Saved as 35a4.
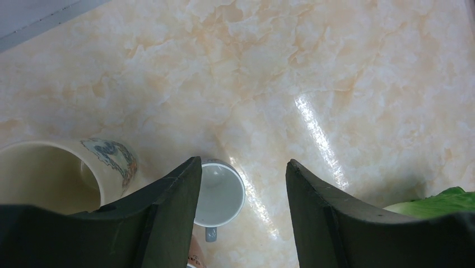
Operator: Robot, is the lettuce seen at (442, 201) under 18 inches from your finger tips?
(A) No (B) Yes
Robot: B
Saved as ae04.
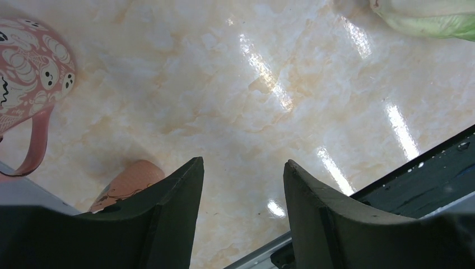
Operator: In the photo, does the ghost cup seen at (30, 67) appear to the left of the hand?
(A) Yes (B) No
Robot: A
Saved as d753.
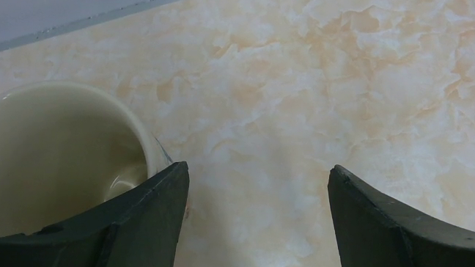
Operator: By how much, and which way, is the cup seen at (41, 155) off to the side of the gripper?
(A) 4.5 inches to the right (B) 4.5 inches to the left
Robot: B
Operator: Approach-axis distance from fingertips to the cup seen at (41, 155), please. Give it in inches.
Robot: 0.7 inches
